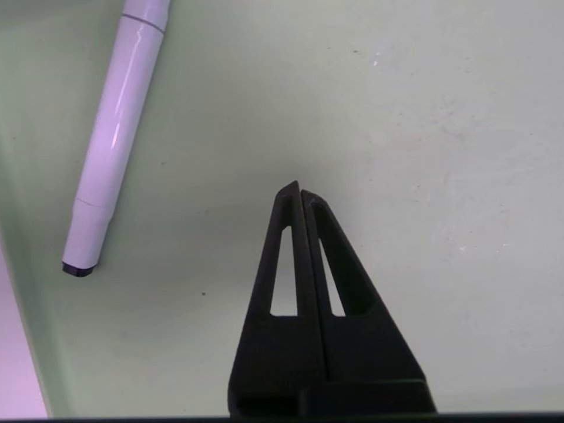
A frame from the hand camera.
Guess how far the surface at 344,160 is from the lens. Roughly 16.9 centimetres from the viewpoint.
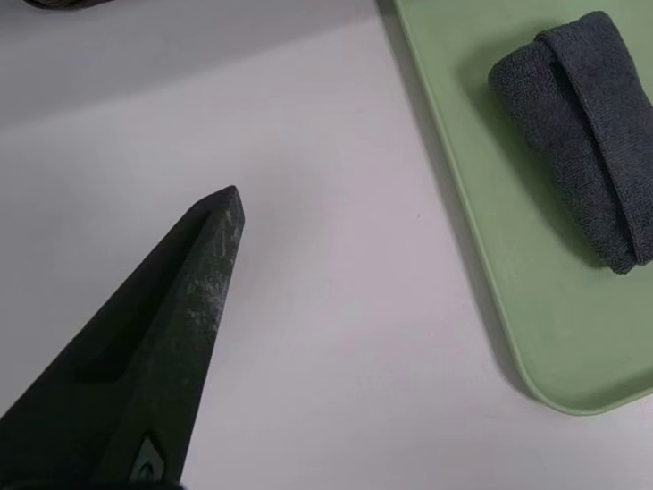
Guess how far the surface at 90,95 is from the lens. Roughly 30.1 centimetres from the viewpoint.
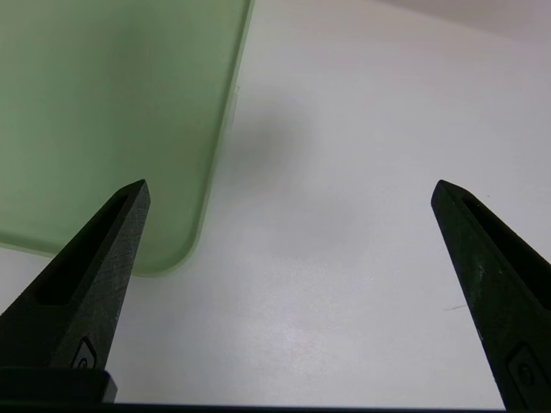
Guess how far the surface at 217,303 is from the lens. Roughly 25.8 centimetres from the viewpoint.
